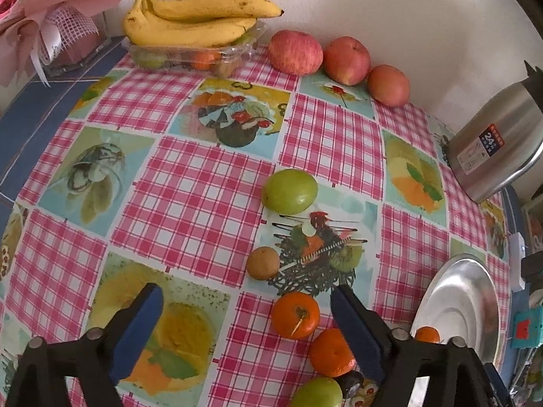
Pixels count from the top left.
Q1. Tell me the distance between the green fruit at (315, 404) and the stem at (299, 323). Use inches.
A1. 2.6 inches

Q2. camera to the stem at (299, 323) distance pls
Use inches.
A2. 5.7 inches

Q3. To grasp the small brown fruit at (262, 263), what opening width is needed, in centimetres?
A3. 2.6 centimetres

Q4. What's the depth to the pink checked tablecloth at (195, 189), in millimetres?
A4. 212 millimetres

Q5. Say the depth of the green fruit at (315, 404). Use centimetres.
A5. 12.3 centimetres

